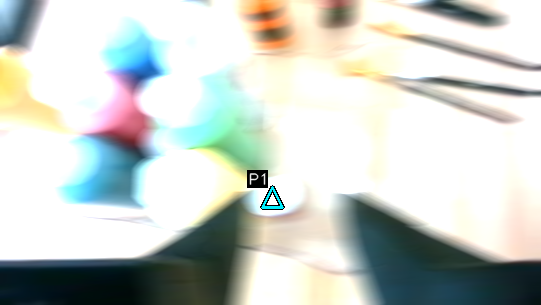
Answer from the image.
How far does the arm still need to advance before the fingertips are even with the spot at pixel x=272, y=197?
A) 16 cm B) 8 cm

B) 8 cm

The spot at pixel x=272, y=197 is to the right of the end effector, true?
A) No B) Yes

A) No

